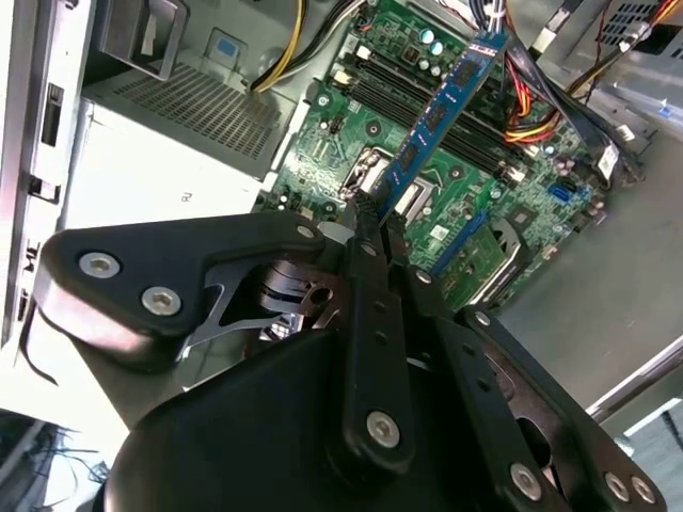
* **the ram at 440,107 depth (from camera) (centimeters):** 15.3
* **which farther the motherboard at 342,140 vs the surface at 97,86:** motherboard at 342,140
* **the surface at 95,29 depth from viewpoint (centimeters):** 15.8
